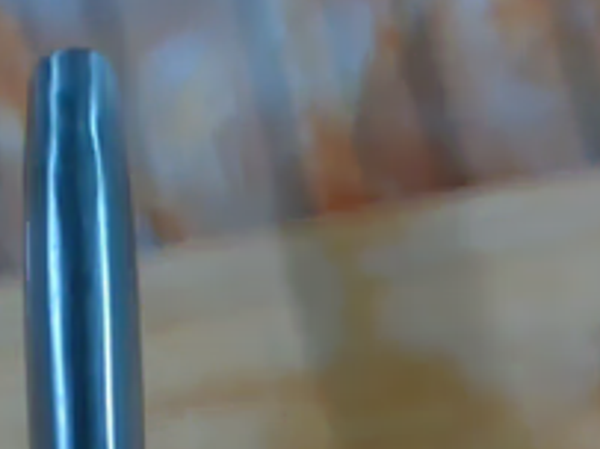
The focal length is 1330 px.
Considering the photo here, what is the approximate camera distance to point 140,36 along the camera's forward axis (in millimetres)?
360

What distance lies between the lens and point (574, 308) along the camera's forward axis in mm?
334

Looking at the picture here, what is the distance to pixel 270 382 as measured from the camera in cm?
32.4

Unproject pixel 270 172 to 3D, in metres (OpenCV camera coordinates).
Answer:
(-0.008, -0.014, 0.353)

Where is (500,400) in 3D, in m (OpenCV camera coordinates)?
(0.048, 0.042, 0.327)

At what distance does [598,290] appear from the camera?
0.336 meters

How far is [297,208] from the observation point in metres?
0.351

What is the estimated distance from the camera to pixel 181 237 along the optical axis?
0.347 meters

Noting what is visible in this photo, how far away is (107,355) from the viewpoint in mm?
154

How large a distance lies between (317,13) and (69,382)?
0.747 ft

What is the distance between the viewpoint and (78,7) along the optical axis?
36.1 cm

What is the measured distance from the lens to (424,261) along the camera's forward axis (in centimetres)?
33.5

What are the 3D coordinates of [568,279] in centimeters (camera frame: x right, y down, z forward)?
(6.4, 1.4, 33.6)
